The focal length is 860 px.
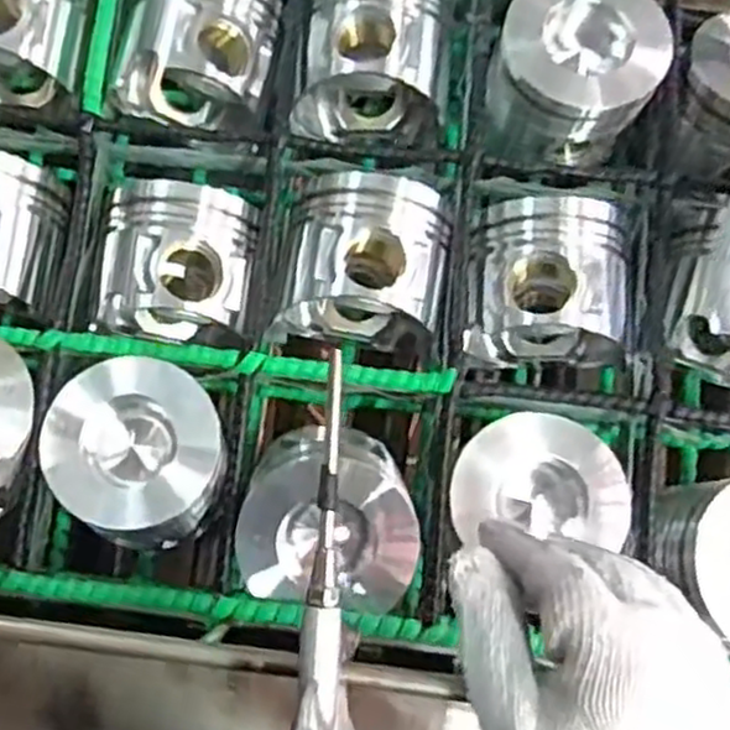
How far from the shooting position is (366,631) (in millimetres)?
517

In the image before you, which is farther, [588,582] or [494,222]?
[494,222]

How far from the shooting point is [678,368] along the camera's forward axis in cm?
67.4

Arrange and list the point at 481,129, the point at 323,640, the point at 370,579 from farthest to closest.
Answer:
the point at 481,129
the point at 370,579
the point at 323,640

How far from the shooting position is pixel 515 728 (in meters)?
0.324

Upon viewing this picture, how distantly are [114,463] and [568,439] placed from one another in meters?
0.286

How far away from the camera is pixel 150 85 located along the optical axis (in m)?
0.633

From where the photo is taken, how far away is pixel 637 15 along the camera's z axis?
64.8 centimetres

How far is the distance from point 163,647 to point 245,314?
0.260m

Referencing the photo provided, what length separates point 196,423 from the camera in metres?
0.537

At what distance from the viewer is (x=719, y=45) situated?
628mm

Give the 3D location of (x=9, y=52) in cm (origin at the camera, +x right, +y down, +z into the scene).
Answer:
(-24.8, -21.7, 59.1)

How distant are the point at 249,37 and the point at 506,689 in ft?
1.524

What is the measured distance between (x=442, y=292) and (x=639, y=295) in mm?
142

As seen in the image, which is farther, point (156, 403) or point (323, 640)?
point (156, 403)

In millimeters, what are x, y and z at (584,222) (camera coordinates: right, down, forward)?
(143, -93, 594)

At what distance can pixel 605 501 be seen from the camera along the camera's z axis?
558mm

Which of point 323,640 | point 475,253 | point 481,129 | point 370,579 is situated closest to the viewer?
point 323,640

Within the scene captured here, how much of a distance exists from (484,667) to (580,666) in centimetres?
3.7

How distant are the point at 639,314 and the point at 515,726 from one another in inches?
14.47

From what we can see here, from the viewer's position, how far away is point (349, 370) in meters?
0.560

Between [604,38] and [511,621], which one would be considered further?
[604,38]

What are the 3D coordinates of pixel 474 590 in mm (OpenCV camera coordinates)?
(44, 92, 352)
